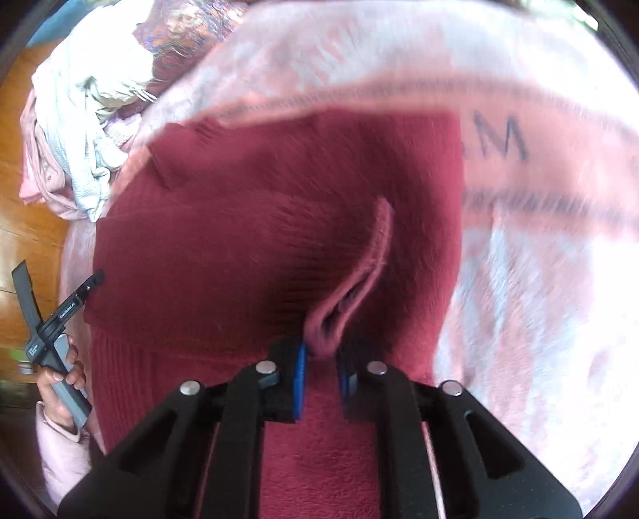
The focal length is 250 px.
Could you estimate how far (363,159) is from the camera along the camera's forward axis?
122 millimetres

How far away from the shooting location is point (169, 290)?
6.16 inches

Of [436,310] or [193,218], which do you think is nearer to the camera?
[436,310]

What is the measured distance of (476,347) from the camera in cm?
11.8

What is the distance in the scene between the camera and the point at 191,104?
27.4 centimetres

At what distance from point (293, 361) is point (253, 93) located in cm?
28.5

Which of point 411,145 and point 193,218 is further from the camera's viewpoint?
point 193,218

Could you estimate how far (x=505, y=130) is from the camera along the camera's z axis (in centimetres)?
13.3

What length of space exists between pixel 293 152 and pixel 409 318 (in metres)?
0.117

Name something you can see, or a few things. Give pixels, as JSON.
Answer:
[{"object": "pale pink sleeve", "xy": [59, 451]}]

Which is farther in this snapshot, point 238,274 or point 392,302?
point 238,274

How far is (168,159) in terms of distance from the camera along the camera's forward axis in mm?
200

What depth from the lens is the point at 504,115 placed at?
13.4 centimetres

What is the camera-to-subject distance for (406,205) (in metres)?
0.108

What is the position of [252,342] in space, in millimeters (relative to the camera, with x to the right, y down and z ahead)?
(-39, 47, 131)

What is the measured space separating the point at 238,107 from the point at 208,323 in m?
0.237

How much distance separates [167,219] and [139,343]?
113 millimetres

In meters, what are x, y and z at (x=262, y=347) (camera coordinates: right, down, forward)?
(-0.033, 0.049, 0.129)
